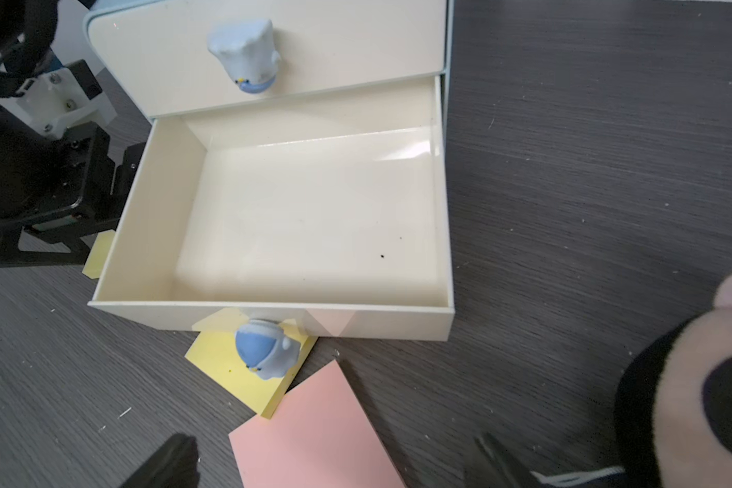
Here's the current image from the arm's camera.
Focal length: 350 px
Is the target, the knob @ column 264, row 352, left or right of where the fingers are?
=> Easy: left.
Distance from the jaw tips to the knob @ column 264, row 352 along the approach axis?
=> Roughly 0.058 m ahead of the tips.
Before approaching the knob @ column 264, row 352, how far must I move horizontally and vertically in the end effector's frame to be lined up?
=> Go 0.034 m to the left and 0.020 m down.
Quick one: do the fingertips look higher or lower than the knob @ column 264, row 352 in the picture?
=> In the picture, the fingertips appear lower than the knob @ column 264, row 352.
